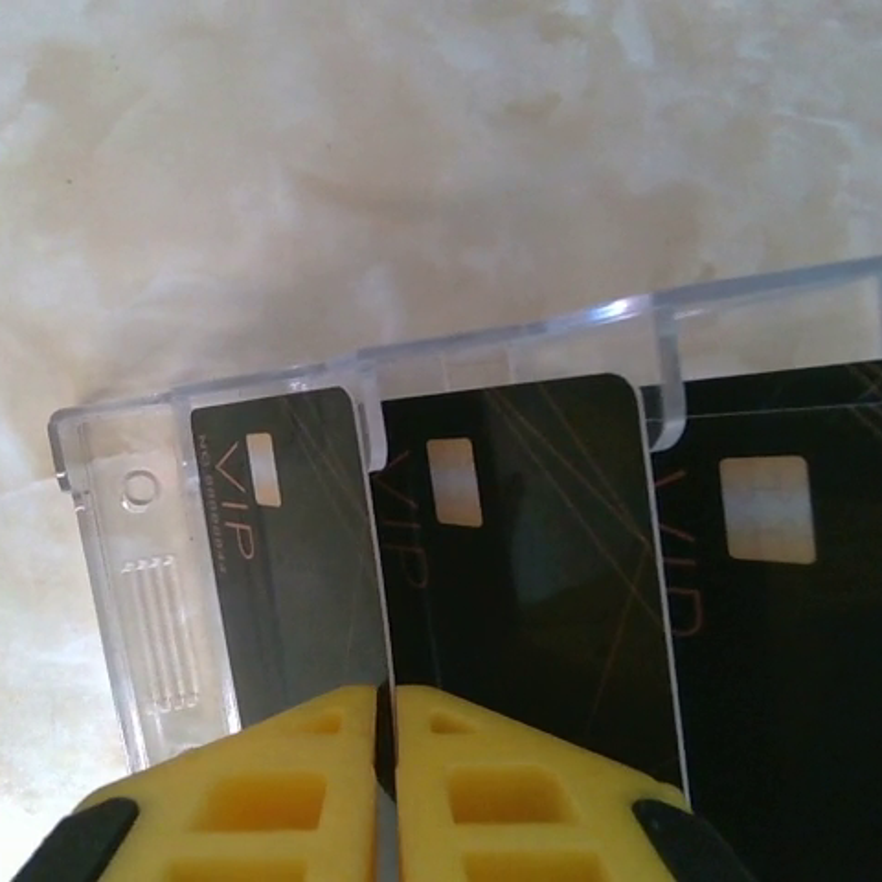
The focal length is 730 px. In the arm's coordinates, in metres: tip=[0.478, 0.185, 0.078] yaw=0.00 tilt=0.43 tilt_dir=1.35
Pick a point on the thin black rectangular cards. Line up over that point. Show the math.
Thin black rectangular cards: at (522, 550)
Spot straight below the gripper: (355, 598)
Offset right in the image: about 0.017 m
Offset up in the image: about 0.023 m
Image right, in the arm's axes = (cos(yaw), sin(yaw)) = (cos(0.00), sin(0.00)) = (1.000, 0.000)
Image up, in the arm's axes = (-sin(yaw), cos(yaw)) = (0.000, 1.000)
Move = offset right * image right + offset up * image up = 0.017 * (1.000, 0.000) + 0.023 * (0.000, 1.000) = (0.017, 0.023) m
Target = tip + move = (0.478, 0.185) + (0.017, 0.023) = (0.495, 0.208) m
Length of the move = sqrt(0.017^2 + 0.023^2) = 0.029 m
Lined up to begin with (within 0.02 m)? 0.029 >= 0.02, so no
